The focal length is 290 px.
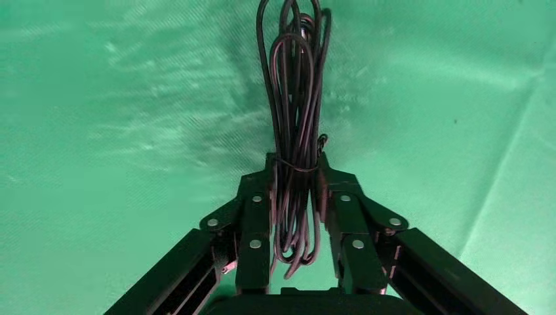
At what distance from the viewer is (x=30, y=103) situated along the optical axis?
15.5 centimetres

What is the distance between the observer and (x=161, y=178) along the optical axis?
174 mm

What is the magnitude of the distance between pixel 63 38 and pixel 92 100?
0.03 metres

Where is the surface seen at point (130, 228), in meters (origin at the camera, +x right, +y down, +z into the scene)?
(-0.098, 0.044, 0.186)

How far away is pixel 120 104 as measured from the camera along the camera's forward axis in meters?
0.16

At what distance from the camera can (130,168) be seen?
17.0cm

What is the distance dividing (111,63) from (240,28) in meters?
0.07

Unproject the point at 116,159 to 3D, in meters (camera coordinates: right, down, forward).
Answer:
(-0.097, -0.001, 0.168)

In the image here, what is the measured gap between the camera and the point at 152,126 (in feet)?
0.55

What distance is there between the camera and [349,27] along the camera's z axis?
15.7cm

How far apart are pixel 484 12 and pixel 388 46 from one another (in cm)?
5.8

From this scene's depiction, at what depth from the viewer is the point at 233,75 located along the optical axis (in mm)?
163

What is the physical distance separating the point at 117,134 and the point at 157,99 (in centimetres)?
3.2

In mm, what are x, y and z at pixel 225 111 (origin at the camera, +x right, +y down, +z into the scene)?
(-32, -29, 169)

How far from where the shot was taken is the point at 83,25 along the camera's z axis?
0.480ft

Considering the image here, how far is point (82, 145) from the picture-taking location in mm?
165

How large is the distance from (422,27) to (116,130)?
18.5cm

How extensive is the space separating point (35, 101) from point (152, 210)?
0.288 feet
